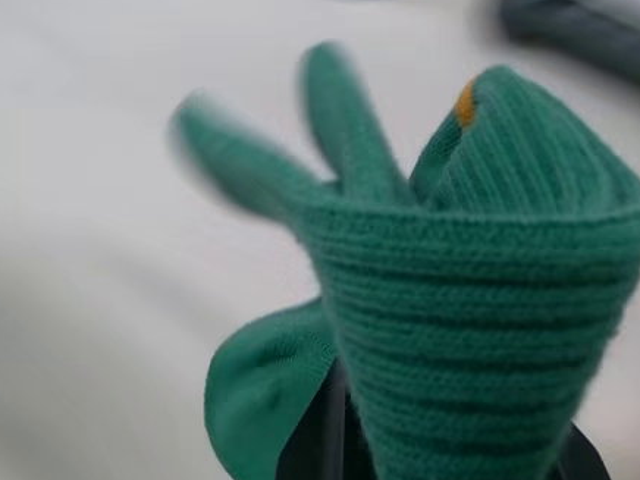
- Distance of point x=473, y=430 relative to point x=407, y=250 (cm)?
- Close to 1.8 centimeters.
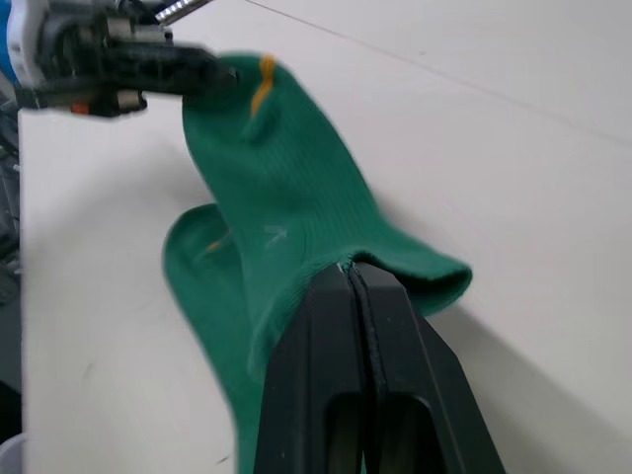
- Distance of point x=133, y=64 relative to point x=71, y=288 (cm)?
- Close to 16.7 centimeters.
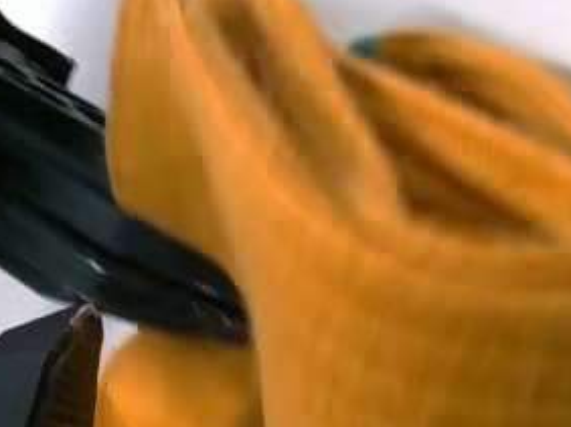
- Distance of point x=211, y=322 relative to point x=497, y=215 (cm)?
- Close to 6.5 centimeters.
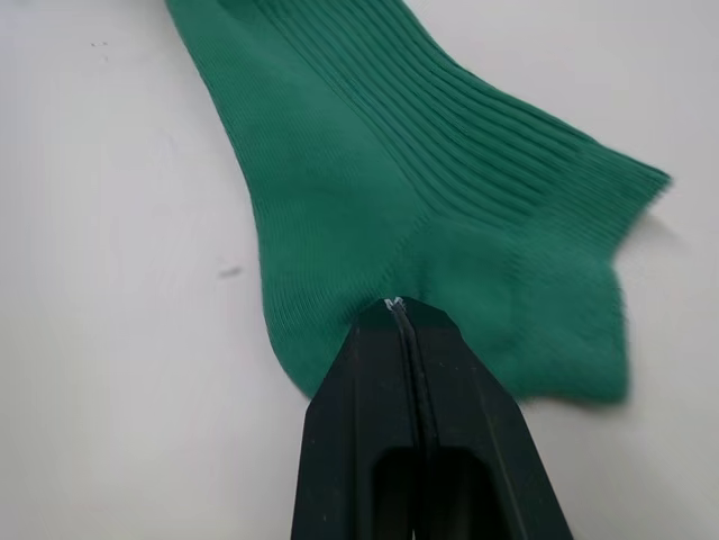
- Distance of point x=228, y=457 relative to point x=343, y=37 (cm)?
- Close to 13.1 centimeters.
